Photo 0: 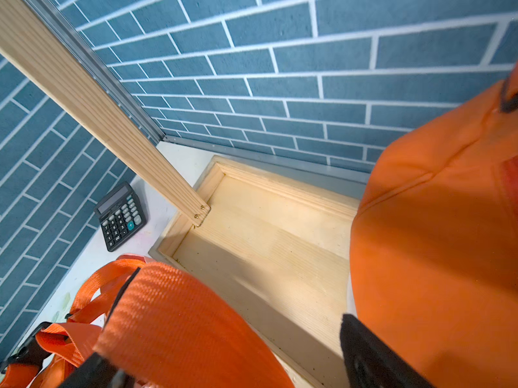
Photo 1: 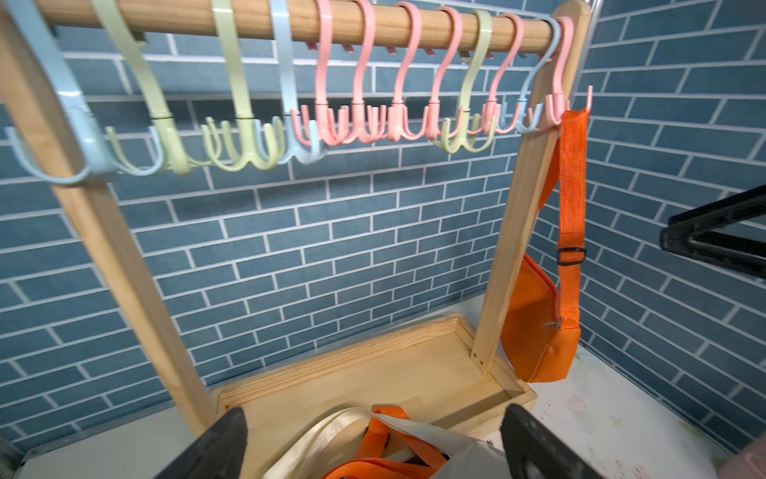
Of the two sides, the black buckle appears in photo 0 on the left.
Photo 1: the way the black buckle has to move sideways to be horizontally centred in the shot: left.
